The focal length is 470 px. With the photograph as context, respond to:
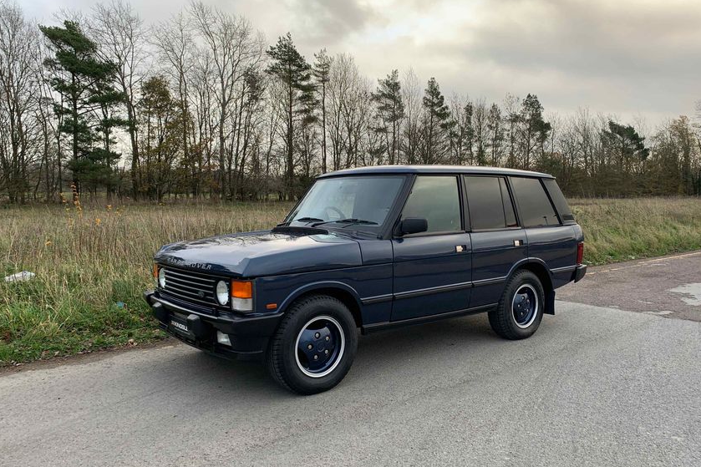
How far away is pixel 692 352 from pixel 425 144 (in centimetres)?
4147

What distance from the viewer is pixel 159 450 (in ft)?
9.84

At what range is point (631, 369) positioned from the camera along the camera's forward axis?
431 centimetres

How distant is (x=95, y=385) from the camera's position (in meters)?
4.10

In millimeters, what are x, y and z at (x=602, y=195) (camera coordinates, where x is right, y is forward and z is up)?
(13846, 25276, 2068)

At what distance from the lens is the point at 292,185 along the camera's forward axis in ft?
149

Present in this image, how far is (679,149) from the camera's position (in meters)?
59.8

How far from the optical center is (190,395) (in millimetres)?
3863

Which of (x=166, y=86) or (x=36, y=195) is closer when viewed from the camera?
(x=36, y=195)

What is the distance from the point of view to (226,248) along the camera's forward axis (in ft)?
12.9

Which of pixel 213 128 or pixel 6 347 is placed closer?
pixel 6 347

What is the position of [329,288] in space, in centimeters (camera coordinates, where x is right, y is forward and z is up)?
(-17, 388, -46)

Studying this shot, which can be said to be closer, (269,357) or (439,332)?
(269,357)

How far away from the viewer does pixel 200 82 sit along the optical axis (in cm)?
4257

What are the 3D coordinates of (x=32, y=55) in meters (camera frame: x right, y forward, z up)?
(-23.05, 33.99, 12.90)

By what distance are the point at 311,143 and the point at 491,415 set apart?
148 ft

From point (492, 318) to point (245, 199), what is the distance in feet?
139

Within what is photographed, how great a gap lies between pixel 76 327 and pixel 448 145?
4456 cm

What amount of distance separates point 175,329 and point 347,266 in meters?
1.58

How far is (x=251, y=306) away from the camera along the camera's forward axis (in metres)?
3.47

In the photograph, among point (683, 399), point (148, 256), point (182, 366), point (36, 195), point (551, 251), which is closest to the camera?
point (683, 399)

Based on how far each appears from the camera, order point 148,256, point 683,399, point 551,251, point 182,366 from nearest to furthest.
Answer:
point 683,399 → point 182,366 → point 551,251 → point 148,256

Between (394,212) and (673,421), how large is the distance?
2644mm
